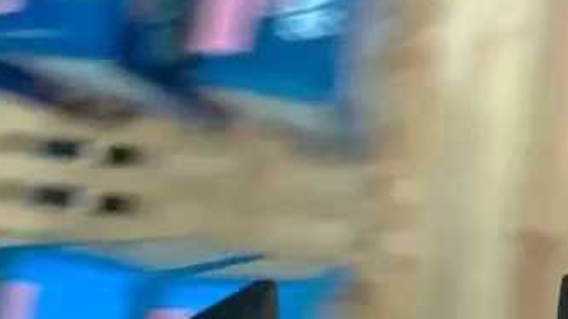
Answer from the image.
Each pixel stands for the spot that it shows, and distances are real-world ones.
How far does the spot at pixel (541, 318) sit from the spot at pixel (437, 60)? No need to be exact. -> 9 inches.
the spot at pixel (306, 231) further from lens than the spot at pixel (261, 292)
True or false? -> True.
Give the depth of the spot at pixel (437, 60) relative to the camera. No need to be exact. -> 18 inches.
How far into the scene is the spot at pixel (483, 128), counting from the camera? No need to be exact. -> 17 inches.
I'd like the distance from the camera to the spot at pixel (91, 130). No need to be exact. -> 21 inches.
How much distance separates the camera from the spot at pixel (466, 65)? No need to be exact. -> 18 inches.
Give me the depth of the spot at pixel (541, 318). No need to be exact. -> 16 inches.
